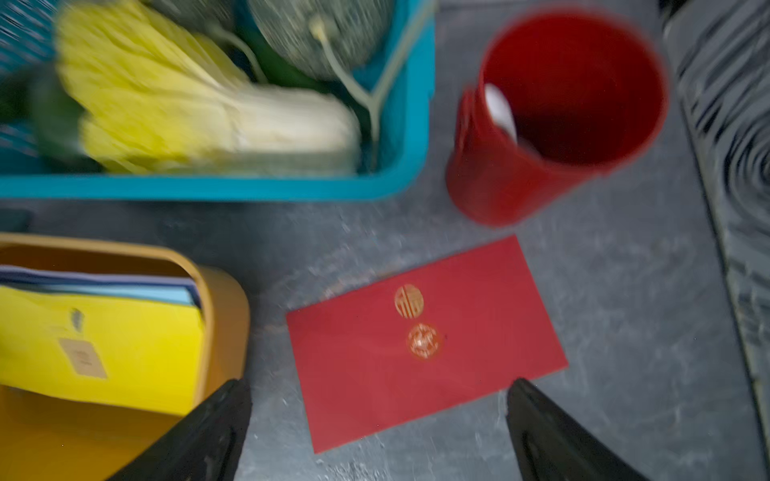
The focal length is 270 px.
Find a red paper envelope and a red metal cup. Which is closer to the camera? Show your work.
Red paper envelope: pixel (410, 346), depth ≈ 23.6 cm
Red metal cup: pixel (573, 67), depth ≈ 17.8 cm
Compare the depths: 17.8 < 23.6
Closer: red metal cup
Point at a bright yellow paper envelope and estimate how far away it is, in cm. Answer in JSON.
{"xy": [113, 351], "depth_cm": 21.2}
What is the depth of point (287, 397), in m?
0.236
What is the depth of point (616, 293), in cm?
23.3
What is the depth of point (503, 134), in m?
0.146
